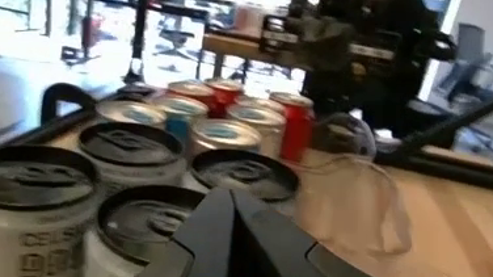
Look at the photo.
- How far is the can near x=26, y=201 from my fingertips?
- About 5.7 in.
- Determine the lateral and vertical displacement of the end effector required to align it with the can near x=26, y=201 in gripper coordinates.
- Left: 3.7 in, down: 2.0 in.
